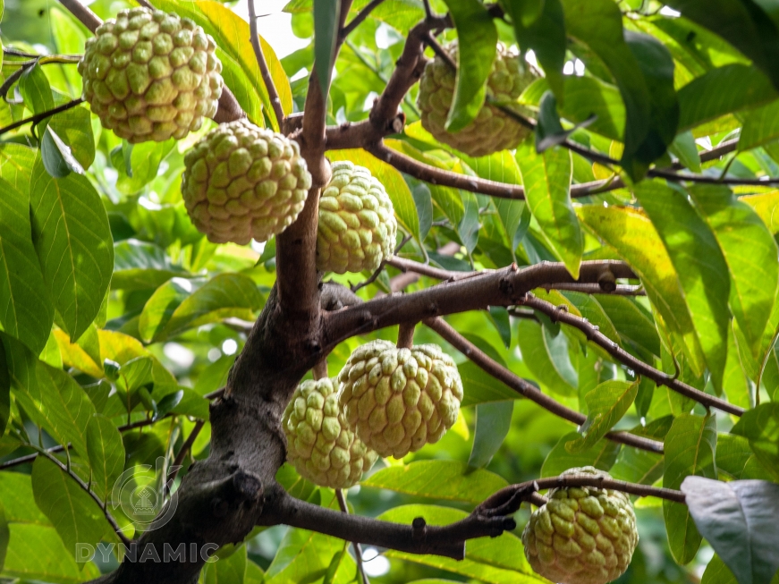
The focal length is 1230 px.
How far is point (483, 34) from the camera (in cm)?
65.8
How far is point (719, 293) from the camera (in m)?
0.69
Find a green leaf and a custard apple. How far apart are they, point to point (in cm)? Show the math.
Green leaf: pixel (693, 268), depth ≈ 69.8 cm
Custard apple: pixel (150, 76), depth ≈ 74.2 cm
Offset in the image plane ≈ 34.1 cm
Depth offset = 74.2 - 69.8 = 4.4 cm
Distance = sqrt(offset in the image plane^2 + depth offset^2) = sqrt(34.1^2 + 4.4^2) = 34.4 cm
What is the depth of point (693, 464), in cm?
85.6
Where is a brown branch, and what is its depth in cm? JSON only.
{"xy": [647, 368], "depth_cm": 86.7}
